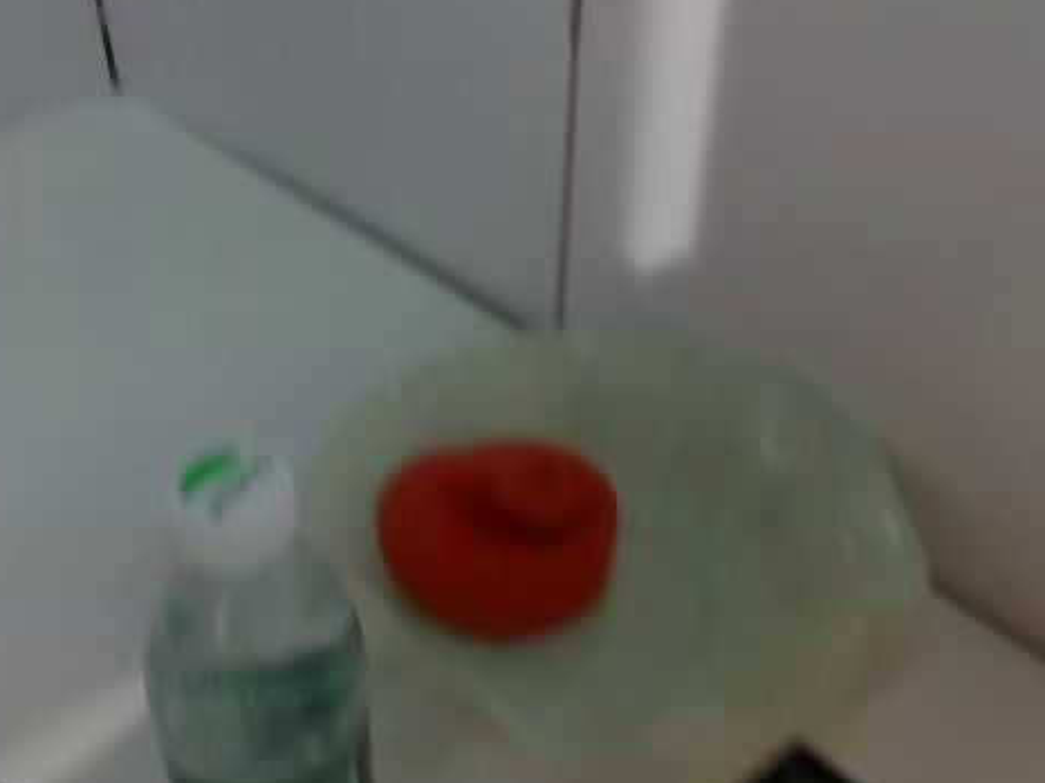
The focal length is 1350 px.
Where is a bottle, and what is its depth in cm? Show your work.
Pixel: (254, 649)
Edges: (149, 654), (362, 644)
Size in the image = sqrt((362 - 149)**2 + (654 - 644)**2) = 213 px
Real size ~ 5.6 cm
Depth = focal length * real size / size in the image = 1350 * 5.6 / 213 = 35.5 cm
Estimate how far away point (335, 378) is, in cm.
63.7
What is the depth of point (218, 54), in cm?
76.4
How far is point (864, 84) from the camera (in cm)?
45.2
